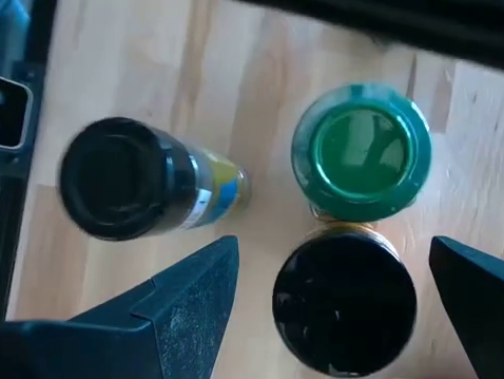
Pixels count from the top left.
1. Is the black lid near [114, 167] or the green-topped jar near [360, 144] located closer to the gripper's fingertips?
green-topped jar
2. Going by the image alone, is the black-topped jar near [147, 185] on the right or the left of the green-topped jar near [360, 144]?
left
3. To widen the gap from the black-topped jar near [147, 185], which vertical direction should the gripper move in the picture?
down
